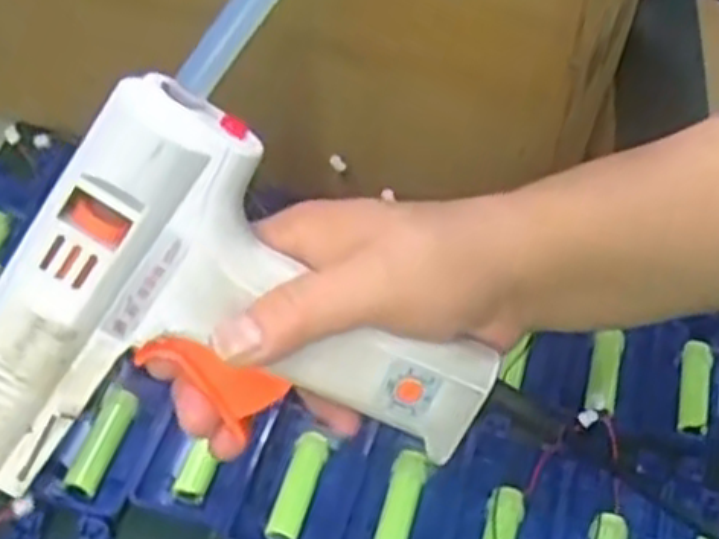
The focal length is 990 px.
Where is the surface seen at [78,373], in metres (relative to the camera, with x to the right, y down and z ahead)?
(-0.097, 0.036, 0.355)

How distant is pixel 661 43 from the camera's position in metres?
0.68

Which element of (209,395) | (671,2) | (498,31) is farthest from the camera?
(671,2)

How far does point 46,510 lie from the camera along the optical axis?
0.43m

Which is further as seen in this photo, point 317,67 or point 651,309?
point 317,67

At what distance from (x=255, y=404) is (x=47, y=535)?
12.2 centimetres

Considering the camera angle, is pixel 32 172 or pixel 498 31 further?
pixel 32 172

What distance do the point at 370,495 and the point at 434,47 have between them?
20.2cm

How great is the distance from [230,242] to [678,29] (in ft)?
1.60

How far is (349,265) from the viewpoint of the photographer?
12.65 inches

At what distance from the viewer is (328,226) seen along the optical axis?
349 millimetres

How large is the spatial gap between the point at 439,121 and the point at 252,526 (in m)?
0.21

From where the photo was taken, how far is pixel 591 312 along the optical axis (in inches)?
14.79

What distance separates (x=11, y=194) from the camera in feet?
1.77

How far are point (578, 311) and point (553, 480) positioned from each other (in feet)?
0.33

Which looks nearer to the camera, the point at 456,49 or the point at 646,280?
the point at 646,280

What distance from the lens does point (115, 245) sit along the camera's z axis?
0.34 m

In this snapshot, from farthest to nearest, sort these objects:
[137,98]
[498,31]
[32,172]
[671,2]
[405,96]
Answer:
[671,2] > [32,172] > [405,96] > [498,31] > [137,98]

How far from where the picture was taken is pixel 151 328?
1.146ft

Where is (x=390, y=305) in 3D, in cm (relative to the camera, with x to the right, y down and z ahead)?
(1.0, 1.2, 32.7)

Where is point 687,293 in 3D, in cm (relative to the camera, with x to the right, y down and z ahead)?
(13.1, 0.9, 38.3)

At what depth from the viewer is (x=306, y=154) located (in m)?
0.52
